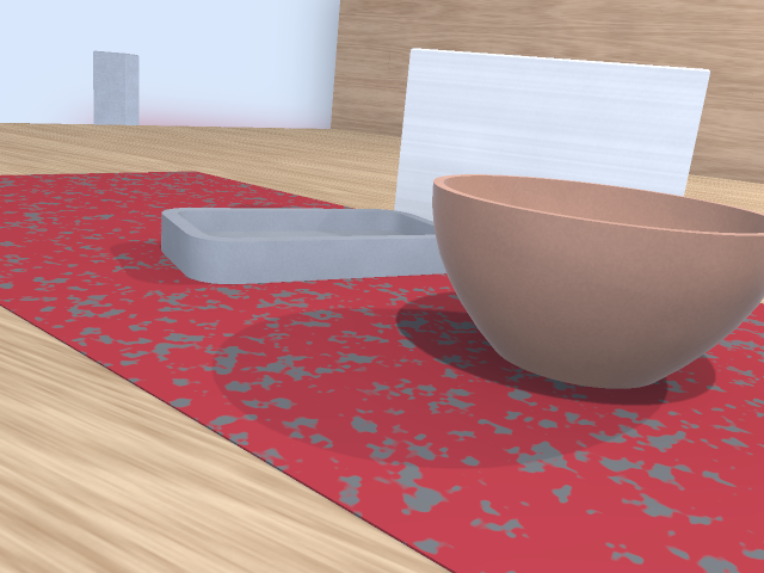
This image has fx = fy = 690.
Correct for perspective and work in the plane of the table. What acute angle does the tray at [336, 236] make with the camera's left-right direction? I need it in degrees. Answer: 30
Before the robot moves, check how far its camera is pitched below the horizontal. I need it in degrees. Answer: 15
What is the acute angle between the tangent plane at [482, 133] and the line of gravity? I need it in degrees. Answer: 0
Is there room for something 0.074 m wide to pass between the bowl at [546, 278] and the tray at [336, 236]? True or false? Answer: false
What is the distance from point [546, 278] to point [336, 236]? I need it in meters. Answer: 0.103
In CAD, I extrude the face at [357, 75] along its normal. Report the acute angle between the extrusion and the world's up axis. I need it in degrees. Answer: 90
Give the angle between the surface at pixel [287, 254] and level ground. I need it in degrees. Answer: 90
